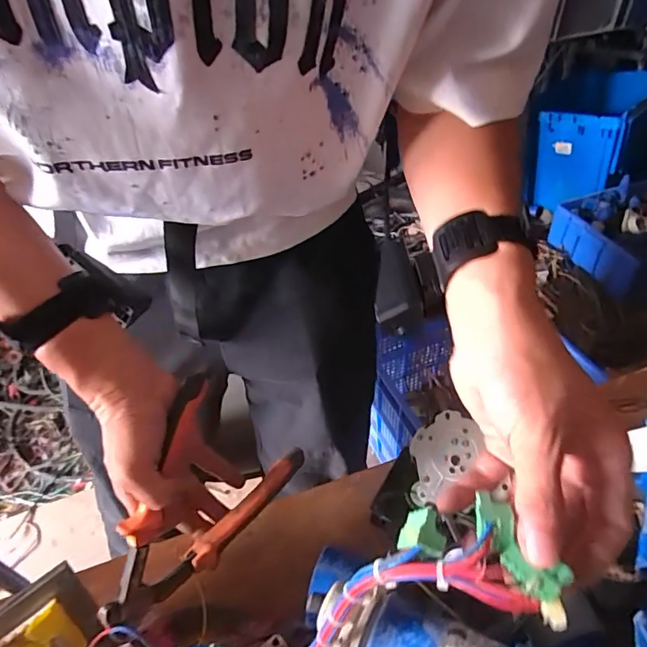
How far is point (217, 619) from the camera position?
374mm

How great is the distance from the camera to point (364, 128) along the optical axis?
1.020 ft

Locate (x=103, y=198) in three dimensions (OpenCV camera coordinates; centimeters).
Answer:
(-13.7, -7.8, 29.9)

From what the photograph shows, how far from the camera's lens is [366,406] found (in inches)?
24.45

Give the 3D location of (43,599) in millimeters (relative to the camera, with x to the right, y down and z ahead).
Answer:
(-213, 210, 361)

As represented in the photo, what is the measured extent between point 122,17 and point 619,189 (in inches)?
78.74

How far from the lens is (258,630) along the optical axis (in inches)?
14.82

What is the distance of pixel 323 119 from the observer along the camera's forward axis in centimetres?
30.0

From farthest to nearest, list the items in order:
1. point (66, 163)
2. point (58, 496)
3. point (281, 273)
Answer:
point (58, 496)
point (281, 273)
point (66, 163)

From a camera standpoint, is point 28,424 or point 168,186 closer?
point 168,186

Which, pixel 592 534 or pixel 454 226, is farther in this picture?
pixel 454 226

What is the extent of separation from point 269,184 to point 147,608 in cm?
31.9

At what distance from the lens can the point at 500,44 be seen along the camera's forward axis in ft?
0.946

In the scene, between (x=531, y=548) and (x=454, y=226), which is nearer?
(x=531, y=548)

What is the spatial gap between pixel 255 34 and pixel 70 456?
1.451 meters

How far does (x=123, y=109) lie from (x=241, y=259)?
0.237 metres

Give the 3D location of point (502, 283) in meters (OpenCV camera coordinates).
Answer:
(0.095, -0.021, 0.246)

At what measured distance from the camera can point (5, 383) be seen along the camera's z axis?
1628mm

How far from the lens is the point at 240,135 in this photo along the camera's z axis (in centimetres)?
27.4

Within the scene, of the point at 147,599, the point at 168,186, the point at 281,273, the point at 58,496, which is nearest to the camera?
the point at 168,186

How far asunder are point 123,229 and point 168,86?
0.236 m

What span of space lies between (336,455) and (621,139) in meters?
1.690

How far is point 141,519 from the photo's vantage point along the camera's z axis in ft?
1.139
